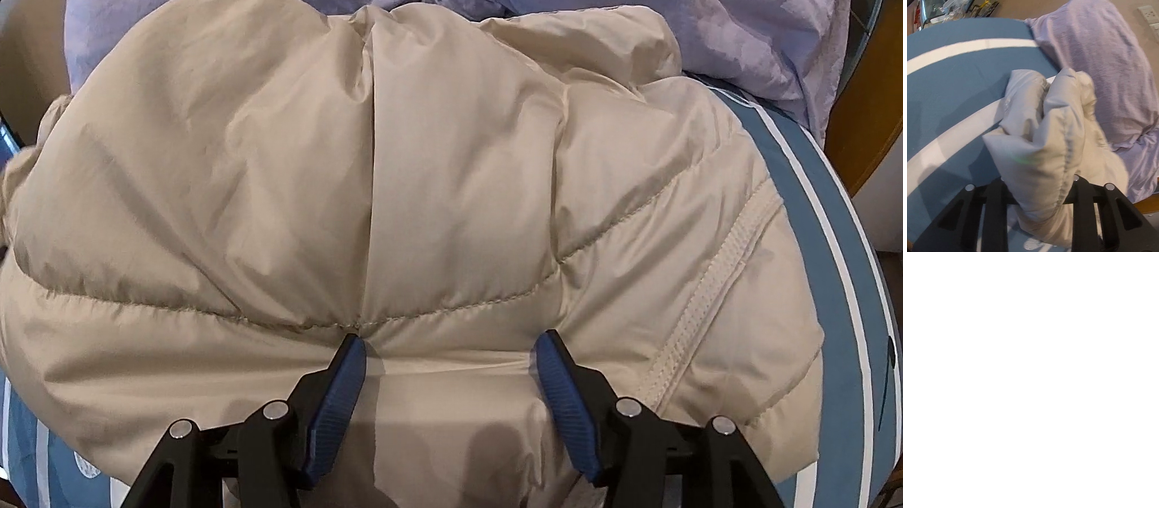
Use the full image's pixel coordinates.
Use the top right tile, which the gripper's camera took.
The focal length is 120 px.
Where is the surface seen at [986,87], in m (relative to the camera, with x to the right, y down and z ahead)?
(-0.057, -0.047, 0.133)

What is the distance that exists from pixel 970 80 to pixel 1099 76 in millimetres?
334

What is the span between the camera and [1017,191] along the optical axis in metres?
0.066

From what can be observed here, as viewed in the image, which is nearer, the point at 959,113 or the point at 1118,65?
the point at 959,113

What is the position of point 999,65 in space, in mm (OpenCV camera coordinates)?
(-50, -88, 152)

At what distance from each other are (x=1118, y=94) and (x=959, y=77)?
399 mm

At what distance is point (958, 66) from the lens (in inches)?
4.38

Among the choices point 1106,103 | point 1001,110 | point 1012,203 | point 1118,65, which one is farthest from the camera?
point 1106,103

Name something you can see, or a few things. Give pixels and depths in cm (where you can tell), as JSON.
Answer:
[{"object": "bedsheet", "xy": [943, 93], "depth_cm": 9.6}, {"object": "lilac pillow", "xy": [1104, 73], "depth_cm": 28.0}, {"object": "beige puffer jacket", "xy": [1050, 139]}]

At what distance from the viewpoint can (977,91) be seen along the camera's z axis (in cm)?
12.5

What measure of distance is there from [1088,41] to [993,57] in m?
0.270

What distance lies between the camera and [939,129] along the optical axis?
0.089 metres

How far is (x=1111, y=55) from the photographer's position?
242mm

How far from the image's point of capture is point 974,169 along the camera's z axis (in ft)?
0.342

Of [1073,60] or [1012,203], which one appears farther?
[1073,60]

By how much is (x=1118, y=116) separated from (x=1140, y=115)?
11.6 cm

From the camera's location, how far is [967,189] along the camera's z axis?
0.064 metres

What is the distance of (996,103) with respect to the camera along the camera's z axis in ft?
0.453
